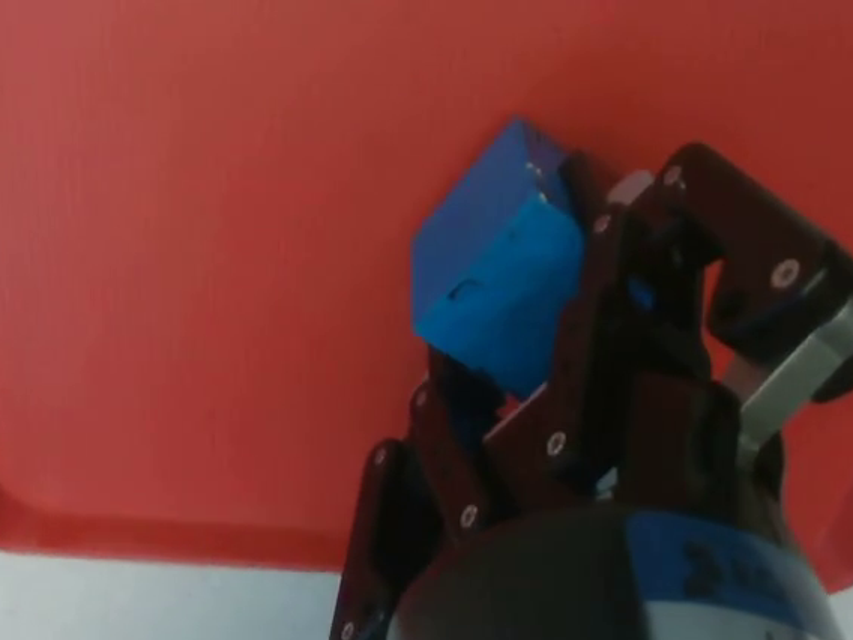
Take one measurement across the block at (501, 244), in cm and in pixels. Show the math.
Physical size ≈ 6.8 cm
Endpoints: (462, 363), (539, 130)
Size in the image = √((539 − 462)² + (363 − 130)²) = 245 px
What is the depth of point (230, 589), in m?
0.376
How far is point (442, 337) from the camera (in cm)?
23.8
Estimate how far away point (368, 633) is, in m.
0.201
